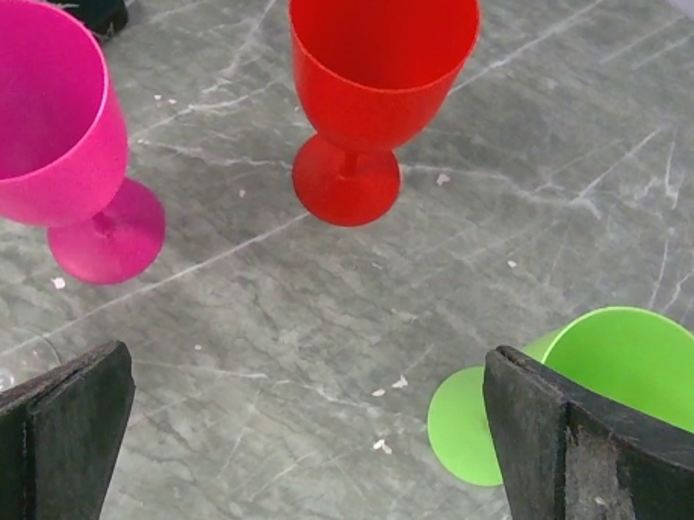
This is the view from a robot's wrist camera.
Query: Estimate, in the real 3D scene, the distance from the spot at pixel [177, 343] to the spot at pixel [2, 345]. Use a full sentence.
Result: The spot at pixel [177, 343] and the spot at pixel [2, 345] sit about 0.107 m from each other.
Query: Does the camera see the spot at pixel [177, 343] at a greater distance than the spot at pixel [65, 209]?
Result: yes
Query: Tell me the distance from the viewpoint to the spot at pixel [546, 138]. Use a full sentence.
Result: The picture puts the spot at pixel [546, 138] at a depth of 0.446 m.
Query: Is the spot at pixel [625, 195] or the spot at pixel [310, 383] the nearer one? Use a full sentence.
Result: Comparing how far the spot at pixel [625, 195] and the spot at pixel [310, 383] are from the camera, the nearer is the spot at pixel [310, 383].
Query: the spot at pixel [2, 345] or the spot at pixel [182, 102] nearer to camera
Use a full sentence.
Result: Of the spot at pixel [2, 345] and the spot at pixel [182, 102], nearest the camera position is the spot at pixel [2, 345].
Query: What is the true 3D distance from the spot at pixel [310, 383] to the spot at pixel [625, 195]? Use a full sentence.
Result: Taking depth into account, the spot at pixel [310, 383] and the spot at pixel [625, 195] are 0.267 m apart.
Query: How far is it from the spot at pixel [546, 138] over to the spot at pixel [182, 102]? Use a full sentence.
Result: The straight-line distance between the spot at pixel [546, 138] and the spot at pixel [182, 102] is 0.265 m.
